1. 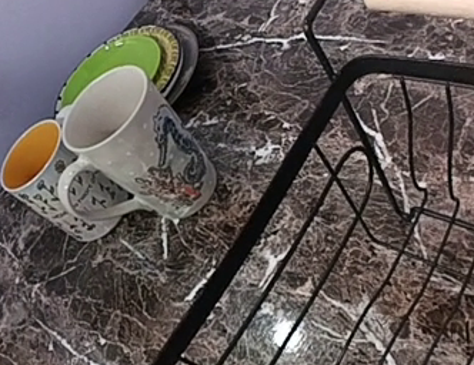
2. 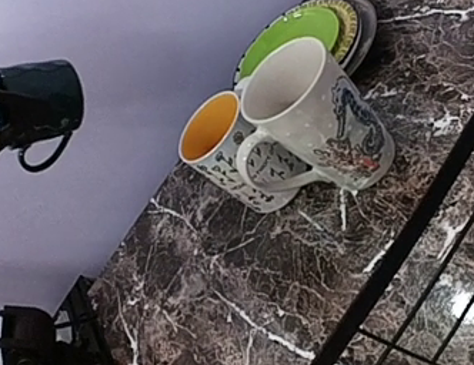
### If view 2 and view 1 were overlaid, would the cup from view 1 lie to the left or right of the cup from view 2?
left

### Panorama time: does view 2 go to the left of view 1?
yes

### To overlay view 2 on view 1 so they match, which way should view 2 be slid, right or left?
left

